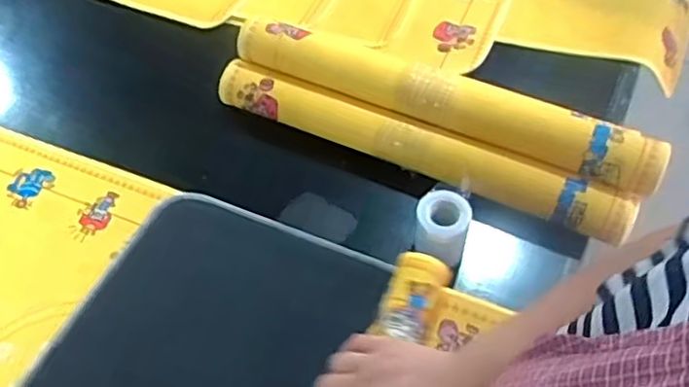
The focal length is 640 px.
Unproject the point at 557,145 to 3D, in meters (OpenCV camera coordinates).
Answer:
(0.227, -0.051, 0.684)

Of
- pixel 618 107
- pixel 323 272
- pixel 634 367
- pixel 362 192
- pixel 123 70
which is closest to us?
pixel 634 367

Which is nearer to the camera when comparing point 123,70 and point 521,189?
point 521,189

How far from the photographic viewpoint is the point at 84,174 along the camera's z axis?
76.6 centimetres

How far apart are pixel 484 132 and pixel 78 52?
0.620m

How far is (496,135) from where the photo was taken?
707 mm

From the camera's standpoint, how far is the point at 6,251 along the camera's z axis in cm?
70.5

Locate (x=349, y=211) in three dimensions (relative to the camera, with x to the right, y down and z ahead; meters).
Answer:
(0.006, 0.021, 0.740)

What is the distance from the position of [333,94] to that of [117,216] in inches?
11.43

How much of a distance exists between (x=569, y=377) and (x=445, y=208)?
33.4 cm

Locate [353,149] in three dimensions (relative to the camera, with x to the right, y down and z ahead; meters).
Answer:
(0.011, -0.054, 0.784)

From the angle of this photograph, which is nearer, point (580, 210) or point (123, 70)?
point (580, 210)

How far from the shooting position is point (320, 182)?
775 mm

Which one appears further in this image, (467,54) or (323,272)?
(467,54)

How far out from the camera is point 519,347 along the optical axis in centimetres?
51.2

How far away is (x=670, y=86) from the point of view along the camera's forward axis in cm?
89.6

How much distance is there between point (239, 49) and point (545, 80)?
41.2 cm

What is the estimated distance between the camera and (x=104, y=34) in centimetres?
96.3

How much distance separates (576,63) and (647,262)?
533mm

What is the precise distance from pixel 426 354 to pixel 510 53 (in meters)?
0.522

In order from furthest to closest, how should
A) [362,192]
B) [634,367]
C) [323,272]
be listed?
[362,192] → [323,272] → [634,367]

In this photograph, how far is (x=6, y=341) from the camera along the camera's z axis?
2.105ft

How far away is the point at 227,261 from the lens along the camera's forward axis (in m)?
0.657
